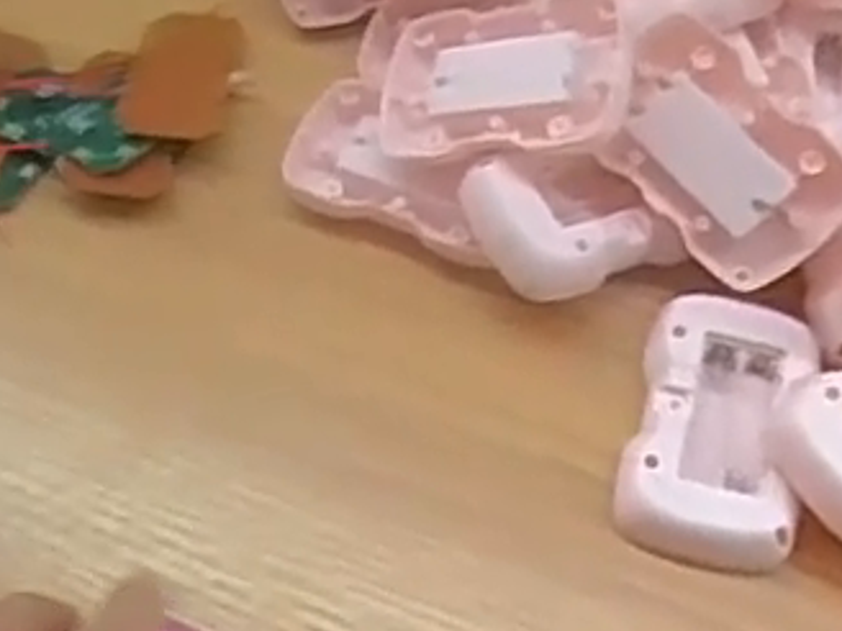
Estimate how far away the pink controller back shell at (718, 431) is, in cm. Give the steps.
Edges: (748, 301), (689, 563)
Actual size: about 8.7 cm
Size in pixels = sqrt((748 - 689)^2 + (563 - 301)^2) = 269 px
Focal length: about 1490 px
Distance = focal length * actual size / size in pixels = 1490 * 8.7 / 269 = 48.2 cm
